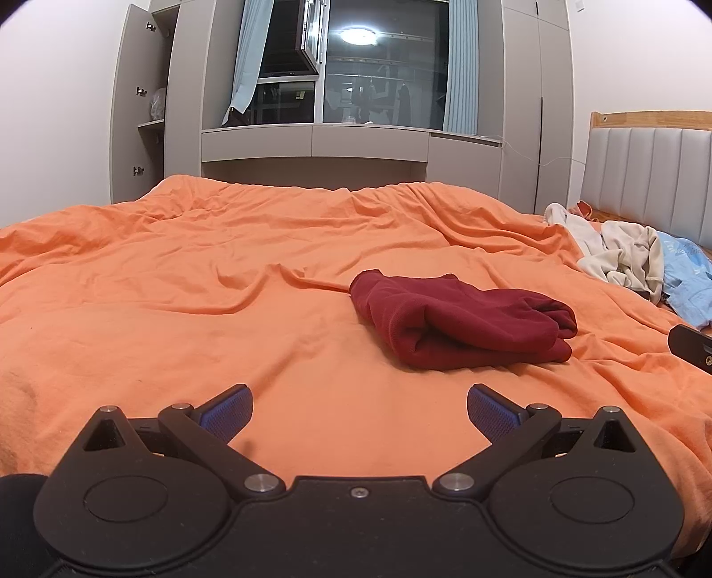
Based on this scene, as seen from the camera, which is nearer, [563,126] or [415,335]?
[415,335]

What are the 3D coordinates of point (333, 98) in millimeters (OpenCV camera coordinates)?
(-240, -1749, 2379)

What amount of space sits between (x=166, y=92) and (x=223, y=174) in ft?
2.499

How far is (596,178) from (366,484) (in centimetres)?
179.0

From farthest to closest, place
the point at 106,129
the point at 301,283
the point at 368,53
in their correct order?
the point at 368,53 → the point at 106,129 → the point at 301,283

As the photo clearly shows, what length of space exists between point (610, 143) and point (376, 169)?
1.362 m

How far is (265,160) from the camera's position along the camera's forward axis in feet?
6.200

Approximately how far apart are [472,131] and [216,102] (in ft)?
5.949

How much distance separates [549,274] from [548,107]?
182.6 cm

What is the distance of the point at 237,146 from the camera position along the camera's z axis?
67.95 inches

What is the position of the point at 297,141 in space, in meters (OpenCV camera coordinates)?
(-0.375, -0.962, 1.737)

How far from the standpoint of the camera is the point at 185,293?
1.658ft

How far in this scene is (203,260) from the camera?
25.22 inches

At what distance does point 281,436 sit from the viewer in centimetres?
17.6

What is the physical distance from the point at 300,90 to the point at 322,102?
24.2cm

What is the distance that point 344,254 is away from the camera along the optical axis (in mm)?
717

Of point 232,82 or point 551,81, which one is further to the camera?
point 232,82

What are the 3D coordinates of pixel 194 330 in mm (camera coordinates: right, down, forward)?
(-154, 21, 278)

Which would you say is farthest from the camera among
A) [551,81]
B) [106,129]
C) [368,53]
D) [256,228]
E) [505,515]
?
[368,53]

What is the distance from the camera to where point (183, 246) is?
759 mm

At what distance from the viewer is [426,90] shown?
239.0cm

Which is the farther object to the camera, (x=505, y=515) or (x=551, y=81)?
(x=551, y=81)

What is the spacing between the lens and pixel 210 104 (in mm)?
1686
